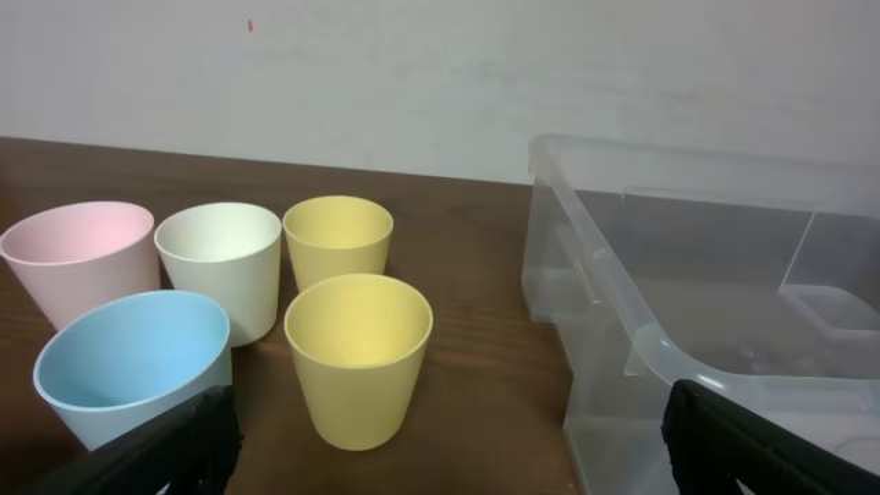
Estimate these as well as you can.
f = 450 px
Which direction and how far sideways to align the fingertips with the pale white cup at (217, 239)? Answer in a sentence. To line the gripper up with the pale white cup at (217, 239), it needs to move 0.164 meters left.
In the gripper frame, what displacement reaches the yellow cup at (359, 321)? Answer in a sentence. In the gripper's own frame, the offset from the fingertips to the yellow cup at (359, 321) is 0.051 meters left, 0.088 meters down and 0.155 meters forward.
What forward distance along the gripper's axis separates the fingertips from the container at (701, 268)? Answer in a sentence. The remaining forward travel before the fingers are even with the container at (701, 268) is 0.322 meters.
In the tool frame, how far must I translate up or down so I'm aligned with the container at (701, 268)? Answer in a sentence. For the arm to point straight at the container at (701, 268), its up/down shift in the gripper's frame is 0.143 meters down.
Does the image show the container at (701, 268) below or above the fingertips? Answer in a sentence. In the image, the container at (701, 268) is above the fingertips.
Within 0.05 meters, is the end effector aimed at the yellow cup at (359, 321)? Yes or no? no
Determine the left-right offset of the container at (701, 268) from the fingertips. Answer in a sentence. For the fingers to line up with the container at (701, 268), the hand should shift 0.260 meters right.
